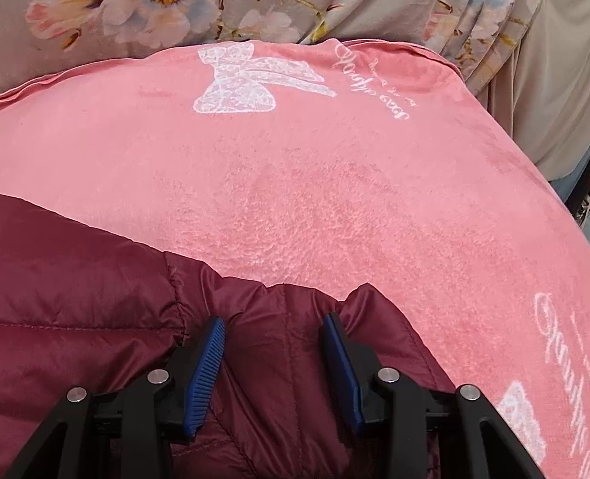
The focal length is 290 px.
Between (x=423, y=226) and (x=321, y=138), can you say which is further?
(x=321, y=138)

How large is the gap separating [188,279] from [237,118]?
240 millimetres

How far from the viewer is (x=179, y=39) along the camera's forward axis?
1.399 ft

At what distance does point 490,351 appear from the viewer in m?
0.174

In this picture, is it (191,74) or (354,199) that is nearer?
(354,199)

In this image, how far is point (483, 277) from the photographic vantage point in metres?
0.218

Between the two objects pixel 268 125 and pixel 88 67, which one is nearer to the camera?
pixel 268 125

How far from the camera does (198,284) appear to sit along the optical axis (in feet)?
0.452

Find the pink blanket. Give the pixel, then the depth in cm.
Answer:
[318, 207], 23.7 cm

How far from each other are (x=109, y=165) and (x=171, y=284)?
199 mm

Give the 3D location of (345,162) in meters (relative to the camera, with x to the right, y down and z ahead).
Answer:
(0.053, -0.078, 0.282)

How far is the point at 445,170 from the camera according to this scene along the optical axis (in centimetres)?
31.1

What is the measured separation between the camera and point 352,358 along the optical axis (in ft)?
0.287

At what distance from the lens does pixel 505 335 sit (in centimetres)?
18.4

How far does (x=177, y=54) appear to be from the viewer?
0.418m

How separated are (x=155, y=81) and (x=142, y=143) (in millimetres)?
173

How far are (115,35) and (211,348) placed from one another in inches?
22.17

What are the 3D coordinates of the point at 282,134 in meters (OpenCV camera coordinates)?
(-0.013, -0.116, 0.300)
